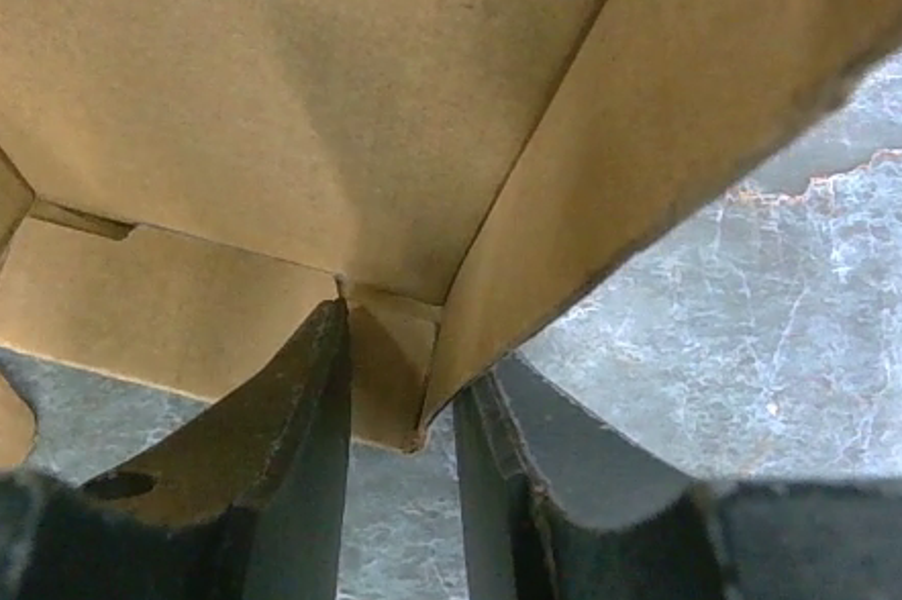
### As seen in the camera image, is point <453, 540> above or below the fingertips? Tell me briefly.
In the camera image, point <453, 540> is below the fingertips.

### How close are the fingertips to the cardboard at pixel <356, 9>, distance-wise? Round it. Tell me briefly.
The fingertips are 0.07 m from the cardboard at pixel <356, 9>.

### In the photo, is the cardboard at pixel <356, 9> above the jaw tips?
Yes.

